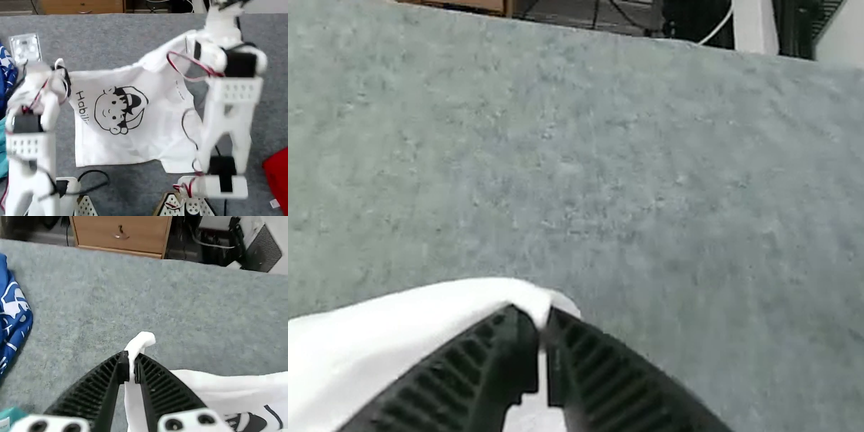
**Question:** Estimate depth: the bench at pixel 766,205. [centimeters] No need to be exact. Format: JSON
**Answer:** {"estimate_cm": 37}

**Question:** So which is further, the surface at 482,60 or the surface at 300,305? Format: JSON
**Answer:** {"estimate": "surface at 482,60"}

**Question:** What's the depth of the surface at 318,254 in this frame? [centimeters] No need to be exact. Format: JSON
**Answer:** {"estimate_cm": 35}

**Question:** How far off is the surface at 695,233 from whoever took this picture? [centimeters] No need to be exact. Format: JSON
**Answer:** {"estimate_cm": 37}

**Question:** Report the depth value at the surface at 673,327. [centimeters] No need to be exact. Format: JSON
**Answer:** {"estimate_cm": 35}

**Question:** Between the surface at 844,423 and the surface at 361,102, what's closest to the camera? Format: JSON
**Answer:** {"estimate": "surface at 844,423"}

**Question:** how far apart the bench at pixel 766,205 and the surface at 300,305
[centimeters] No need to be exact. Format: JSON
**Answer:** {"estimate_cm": 26}

